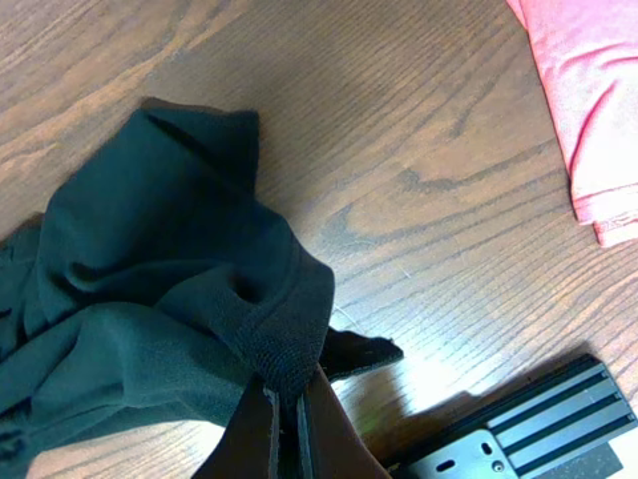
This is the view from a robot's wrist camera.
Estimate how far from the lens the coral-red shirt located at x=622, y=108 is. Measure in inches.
Approximately 13.5 inches
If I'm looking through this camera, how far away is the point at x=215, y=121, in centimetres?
Approximately 35.0 centimetres
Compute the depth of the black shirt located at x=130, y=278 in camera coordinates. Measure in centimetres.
Approximately 34.2 centimetres
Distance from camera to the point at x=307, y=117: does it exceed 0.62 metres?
No
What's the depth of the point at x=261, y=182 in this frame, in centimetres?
Approximately 36.3 centimetres
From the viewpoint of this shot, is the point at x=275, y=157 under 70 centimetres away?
Yes
